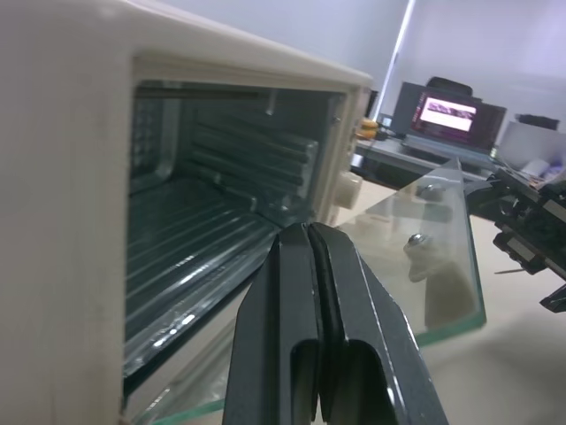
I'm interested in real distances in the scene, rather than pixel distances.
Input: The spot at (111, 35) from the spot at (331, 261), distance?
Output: 8.1 cm.
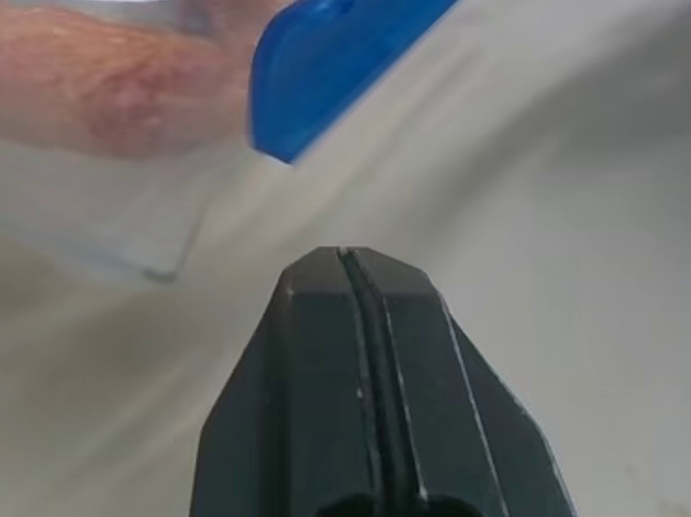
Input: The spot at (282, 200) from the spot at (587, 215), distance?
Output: 8.0 cm.
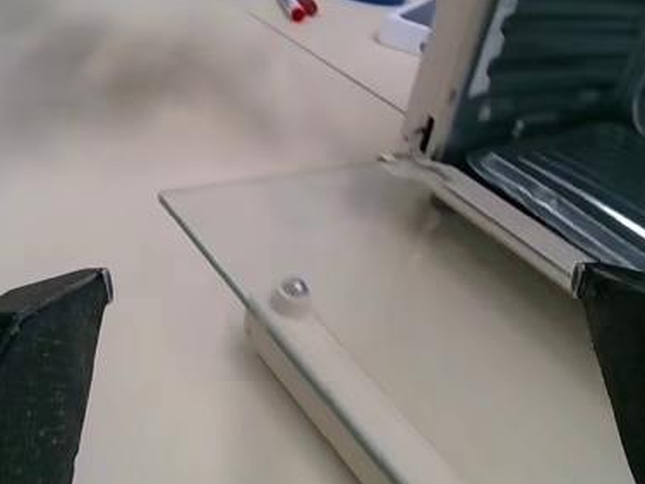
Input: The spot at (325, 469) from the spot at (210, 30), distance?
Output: 42.6 cm.
